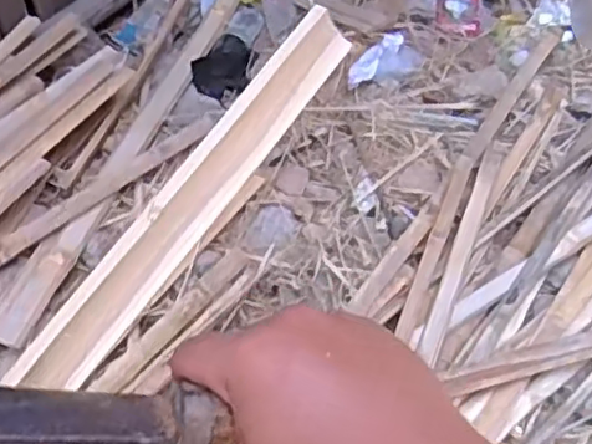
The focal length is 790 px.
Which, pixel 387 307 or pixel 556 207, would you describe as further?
pixel 556 207

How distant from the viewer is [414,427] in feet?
0.967

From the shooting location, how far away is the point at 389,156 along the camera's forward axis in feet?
3.433

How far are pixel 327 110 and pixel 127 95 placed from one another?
275mm

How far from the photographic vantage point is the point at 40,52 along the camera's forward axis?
104.7cm

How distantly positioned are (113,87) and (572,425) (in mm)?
677

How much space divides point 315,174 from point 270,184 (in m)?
0.064

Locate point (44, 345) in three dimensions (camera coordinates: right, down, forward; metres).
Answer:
(-0.107, 0.052, 0.334)

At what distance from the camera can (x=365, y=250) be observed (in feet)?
3.080

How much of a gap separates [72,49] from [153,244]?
81.3 cm

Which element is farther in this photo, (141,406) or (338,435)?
(141,406)

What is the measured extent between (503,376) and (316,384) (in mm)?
545

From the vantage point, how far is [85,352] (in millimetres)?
344

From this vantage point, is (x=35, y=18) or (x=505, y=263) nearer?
(x=505, y=263)

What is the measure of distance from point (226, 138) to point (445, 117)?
0.762 m

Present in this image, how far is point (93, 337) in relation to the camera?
1.134 ft

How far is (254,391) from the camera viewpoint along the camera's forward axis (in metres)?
0.311

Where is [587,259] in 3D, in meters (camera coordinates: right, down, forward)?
(0.342, 0.044, 0.930)

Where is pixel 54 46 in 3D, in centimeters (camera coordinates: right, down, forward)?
(-32.7, -23.7, 106.2)

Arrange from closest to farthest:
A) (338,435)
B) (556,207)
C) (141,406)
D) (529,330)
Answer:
1. (338,435)
2. (141,406)
3. (529,330)
4. (556,207)

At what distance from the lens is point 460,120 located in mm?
1086

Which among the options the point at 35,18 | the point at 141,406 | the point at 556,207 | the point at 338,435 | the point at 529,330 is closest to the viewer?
the point at 338,435

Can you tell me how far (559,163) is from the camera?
1024 mm
